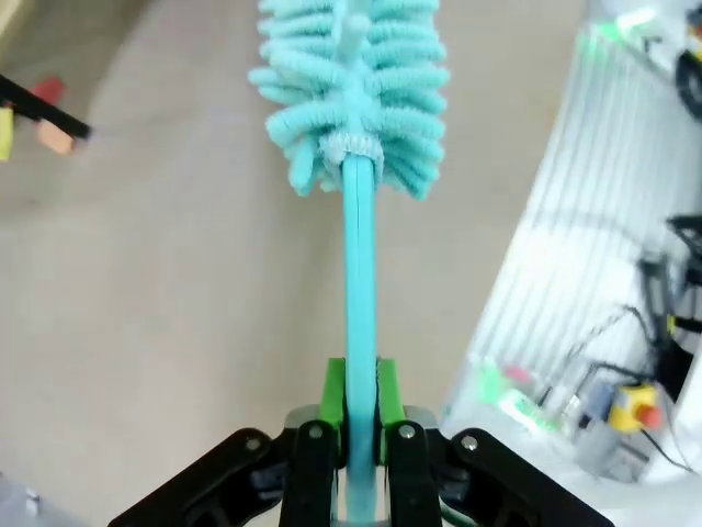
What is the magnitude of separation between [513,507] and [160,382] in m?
0.314

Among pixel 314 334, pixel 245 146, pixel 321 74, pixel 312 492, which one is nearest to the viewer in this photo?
pixel 312 492

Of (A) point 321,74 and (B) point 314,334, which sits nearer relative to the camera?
(A) point 321,74

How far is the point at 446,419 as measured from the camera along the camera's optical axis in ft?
1.685

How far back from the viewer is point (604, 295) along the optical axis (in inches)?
21.68

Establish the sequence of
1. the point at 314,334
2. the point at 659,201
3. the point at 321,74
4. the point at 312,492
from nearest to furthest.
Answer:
the point at 312,492 < the point at 321,74 < the point at 314,334 < the point at 659,201

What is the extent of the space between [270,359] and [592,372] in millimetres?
520

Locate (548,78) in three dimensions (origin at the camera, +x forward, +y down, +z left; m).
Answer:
(0.351, -0.201, -0.202)

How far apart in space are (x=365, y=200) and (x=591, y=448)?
70.6cm

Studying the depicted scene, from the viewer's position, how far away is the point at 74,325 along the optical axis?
0.290 m

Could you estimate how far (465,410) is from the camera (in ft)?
1.689

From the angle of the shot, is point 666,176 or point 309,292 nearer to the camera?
point 309,292

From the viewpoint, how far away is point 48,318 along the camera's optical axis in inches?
11.20

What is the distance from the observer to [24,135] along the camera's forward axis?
0.263 metres

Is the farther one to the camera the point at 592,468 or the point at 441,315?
the point at 592,468

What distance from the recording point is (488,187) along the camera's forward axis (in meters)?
0.348

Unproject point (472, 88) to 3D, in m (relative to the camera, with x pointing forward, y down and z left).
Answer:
(0.336, -0.170, -0.109)

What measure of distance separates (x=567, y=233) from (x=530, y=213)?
76 millimetres

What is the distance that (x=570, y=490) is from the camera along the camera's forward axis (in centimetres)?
31.9

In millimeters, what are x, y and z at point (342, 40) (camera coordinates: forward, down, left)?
(121, -79, 5)

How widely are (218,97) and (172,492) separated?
302mm

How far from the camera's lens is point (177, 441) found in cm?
31.8

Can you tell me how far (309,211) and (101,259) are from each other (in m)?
0.186
